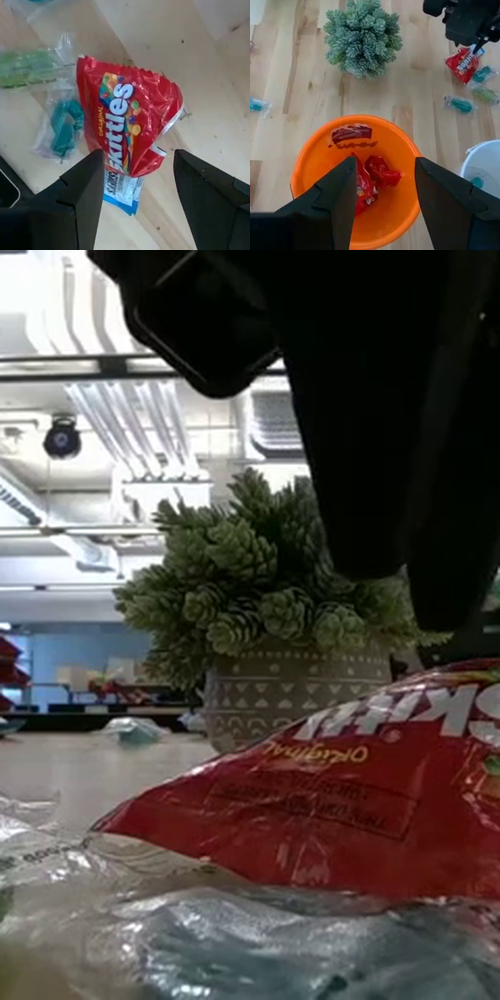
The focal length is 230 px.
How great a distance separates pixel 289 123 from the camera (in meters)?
0.434

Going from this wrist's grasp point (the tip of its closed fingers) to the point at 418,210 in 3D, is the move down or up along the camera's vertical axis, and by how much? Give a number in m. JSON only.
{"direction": "down", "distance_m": 0.083}

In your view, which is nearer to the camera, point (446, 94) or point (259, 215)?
point (259, 215)

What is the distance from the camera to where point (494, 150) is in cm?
35.1

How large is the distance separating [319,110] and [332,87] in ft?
0.188

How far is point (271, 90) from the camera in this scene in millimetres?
456

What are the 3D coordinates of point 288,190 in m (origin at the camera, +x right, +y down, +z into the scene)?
(-0.154, 0.117, 0.392)

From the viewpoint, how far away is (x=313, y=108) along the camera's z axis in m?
0.450

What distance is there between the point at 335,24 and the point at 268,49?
0.190 meters

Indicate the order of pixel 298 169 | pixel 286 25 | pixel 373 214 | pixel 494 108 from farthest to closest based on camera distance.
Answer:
pixel 286 25, pixel 494 108, pixel 373 214, pixel 298 169

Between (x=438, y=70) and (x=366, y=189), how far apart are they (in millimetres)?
307

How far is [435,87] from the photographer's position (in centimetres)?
48.8

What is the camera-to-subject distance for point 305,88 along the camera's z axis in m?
0.463

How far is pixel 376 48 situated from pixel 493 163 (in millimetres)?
278

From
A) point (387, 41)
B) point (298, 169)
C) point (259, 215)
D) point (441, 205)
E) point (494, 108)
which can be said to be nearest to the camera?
point (259, 215)

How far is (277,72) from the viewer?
47.1cm

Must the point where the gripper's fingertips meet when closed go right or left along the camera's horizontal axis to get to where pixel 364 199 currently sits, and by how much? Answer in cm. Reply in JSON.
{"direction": "left", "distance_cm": 2.4}

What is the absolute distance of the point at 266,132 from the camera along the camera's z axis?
1.392ft

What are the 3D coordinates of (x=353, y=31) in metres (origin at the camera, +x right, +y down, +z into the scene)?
(-0.036, -0.155, 0.373)

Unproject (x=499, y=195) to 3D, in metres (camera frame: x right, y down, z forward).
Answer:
(0.222, 0.127, 0.409)

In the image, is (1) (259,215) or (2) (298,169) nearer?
(1) (259,215)

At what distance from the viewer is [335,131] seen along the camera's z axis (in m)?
0.314

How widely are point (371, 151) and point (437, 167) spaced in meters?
0.297

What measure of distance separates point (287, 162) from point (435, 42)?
418 millimetres

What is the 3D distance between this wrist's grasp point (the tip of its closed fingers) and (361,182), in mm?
265

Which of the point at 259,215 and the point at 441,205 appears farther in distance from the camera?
the point at 441,205

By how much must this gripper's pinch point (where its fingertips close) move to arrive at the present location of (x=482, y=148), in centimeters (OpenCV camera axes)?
(15.1, 1.4, 22.4)
